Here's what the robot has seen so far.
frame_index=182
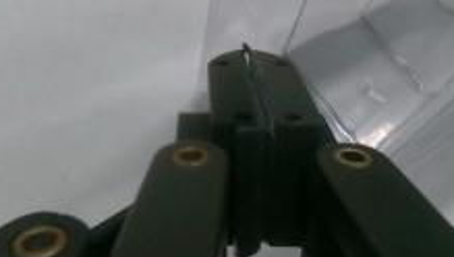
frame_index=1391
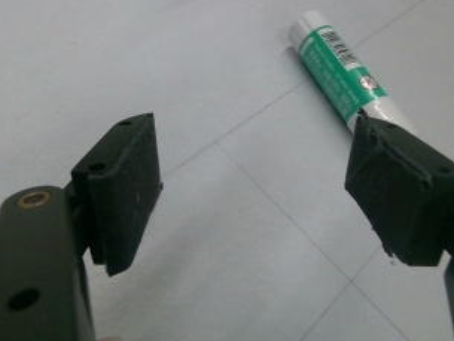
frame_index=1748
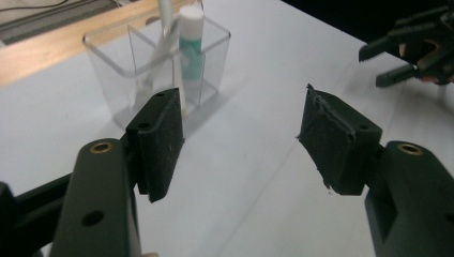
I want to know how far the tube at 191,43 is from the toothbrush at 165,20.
2.9 centimeters
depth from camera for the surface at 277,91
33.2 centimeters
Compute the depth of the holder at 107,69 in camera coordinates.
18.4 centimeters
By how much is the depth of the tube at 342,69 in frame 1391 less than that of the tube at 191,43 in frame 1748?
4.2 centimeters
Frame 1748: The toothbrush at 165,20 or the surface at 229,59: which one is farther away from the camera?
the surface at 229,59
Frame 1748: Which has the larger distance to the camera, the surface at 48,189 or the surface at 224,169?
the surface at 224,169
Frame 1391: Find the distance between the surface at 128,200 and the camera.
8.4 centimeters
